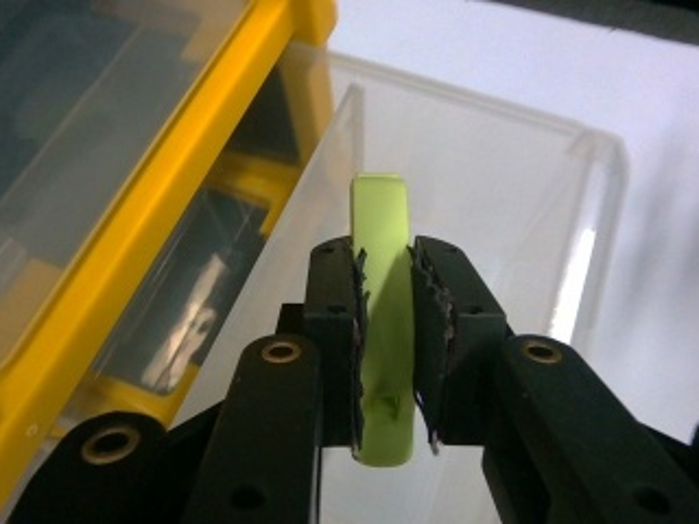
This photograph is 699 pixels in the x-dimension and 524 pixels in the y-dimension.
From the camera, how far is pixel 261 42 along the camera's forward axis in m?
0.12

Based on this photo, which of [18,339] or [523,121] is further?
[523,121]

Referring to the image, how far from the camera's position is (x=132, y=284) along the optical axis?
10.4 centimetres

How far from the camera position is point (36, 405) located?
89mm

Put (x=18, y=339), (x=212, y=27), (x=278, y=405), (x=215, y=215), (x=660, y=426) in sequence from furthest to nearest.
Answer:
(x=660, y=426) → (x=215, y=215) → (x=212, y=27) → (x=18, y=339) → (x=278, y=405)

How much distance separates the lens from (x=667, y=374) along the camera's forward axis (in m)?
0.29

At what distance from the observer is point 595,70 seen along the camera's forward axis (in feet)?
1.28

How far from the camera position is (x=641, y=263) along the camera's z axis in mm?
319

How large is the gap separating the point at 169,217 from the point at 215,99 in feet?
0.10

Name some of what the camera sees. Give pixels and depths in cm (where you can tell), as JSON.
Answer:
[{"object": "pulled-out clear drawer", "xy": [486, 206]}, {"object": "flat lime-green strip", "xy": [383, 317], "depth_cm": 8.8}]

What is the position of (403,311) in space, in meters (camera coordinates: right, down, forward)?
(0.010, 0.009, 0.089)

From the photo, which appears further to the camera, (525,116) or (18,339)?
(525,116)

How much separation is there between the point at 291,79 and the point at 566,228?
0.311 feet

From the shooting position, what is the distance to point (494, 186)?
0.16 meters

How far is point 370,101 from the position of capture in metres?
0.15

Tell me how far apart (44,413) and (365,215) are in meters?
0.07

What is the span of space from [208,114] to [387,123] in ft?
0.20

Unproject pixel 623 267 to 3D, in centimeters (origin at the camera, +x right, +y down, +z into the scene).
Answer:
(18.3, 0.4, 31.9)
